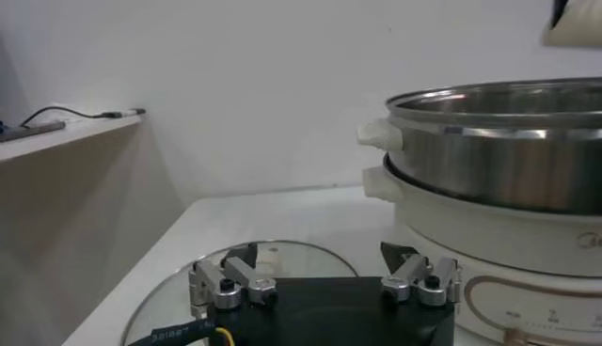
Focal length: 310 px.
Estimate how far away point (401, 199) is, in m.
0.338
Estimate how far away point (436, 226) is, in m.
0.301
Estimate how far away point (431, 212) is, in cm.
30.1
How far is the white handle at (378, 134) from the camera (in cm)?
33.0
